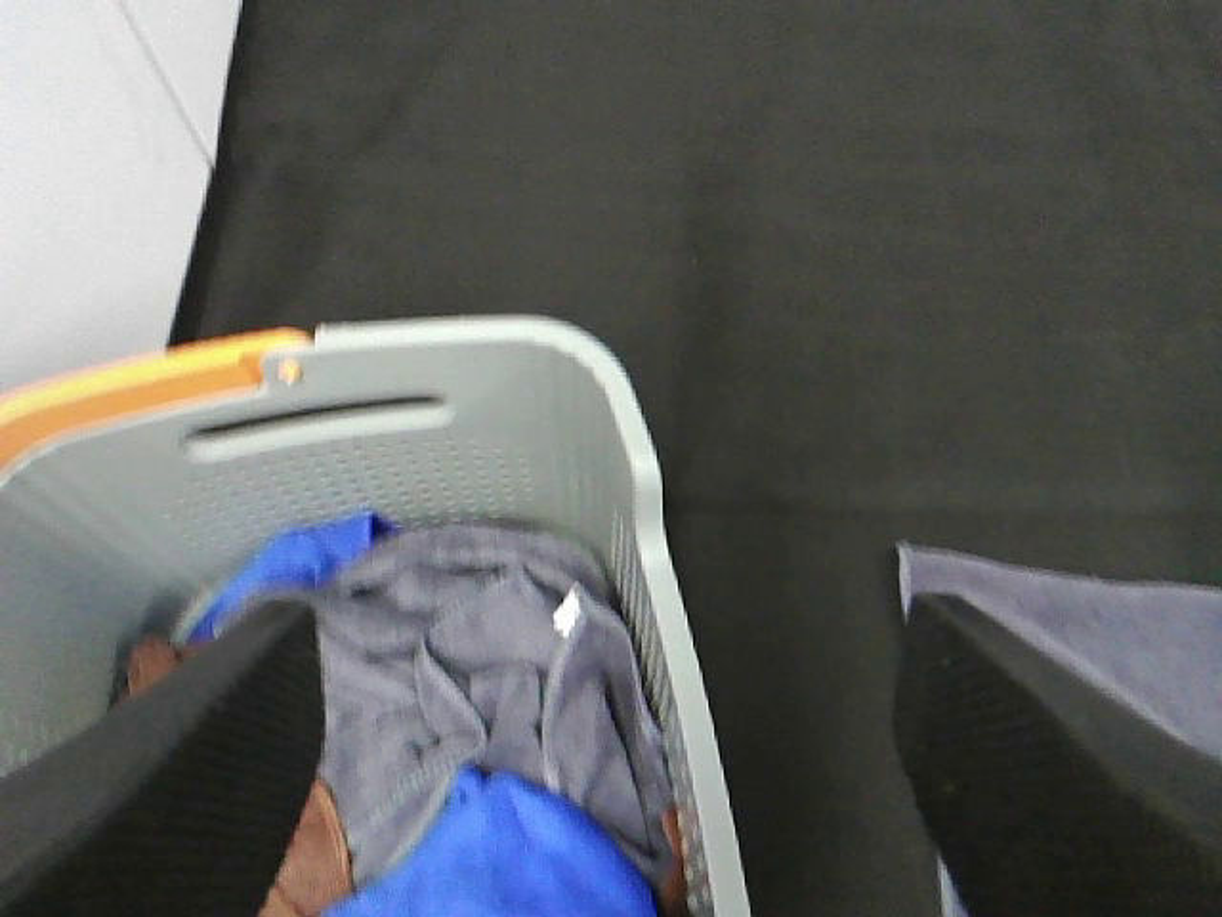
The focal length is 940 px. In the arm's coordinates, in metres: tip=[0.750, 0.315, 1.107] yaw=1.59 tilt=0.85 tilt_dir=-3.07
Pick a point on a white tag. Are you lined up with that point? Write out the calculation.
White tag: pixel (568, 612)
Spot straight below the gripper: (632, 845)
Offset right in the image ≈ -0.030 m
Offset up in the image ≈ 0.101 m
Image right, in the arm's axes = (cos(yaw), sin(yaw)) = (cos(1.59), sin(1.59)) = (-0.019, 1.000)
Image up, in the arm's axes = (-sin(yaw), cos(yaw)) = (-1.000, -0.019)
Move = offset right × image right + offset up × image up = -0.030 × (-0.019, 1.000) + 0.101 × (-1.000, -0.019) = (-0.100, -0.032) m
New position = tip + move = (0.750, 0.315) + (-0.100, -0.032) = (0.650, 0.283) m
Length of the move = √((-0.100)² + (-0.032)²) = 0.105 m
Lined up (within 0.02 m)? 0.105 ≥ 0.02, so no
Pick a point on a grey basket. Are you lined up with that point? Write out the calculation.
Grey basket: pixel (631, 478)
Spot straight below the gripper: (632, 845)
Offset right in the image ≈ 0.002 m
Offset up in the image ≈ 0.115 m
Image right, in the arm's axes = (cos(yaw), sin(yaw)) = (cos(1.59), sin(1.59)) = (-0.019, 1.000)
Image up, in the arm's axes = (-sin(yaw), cos(yaw)) = (-1.000, -0.019)
Move = offset right × image right + offset up × image up = 0.002 × (-0.019, 1.000) + 0.115 × (-1.000, -0.019) = (-0.115, 0.000) m
New position = tip + move = (0.750, 0.315) + (-0.115, 0.000) = (0.635, 0.315) m
Length of the move = √((-0.115)² + 0.000²) = 0.115 m
Lined up (within 0.02 m)? 0.115 ≥ 0.02, so no
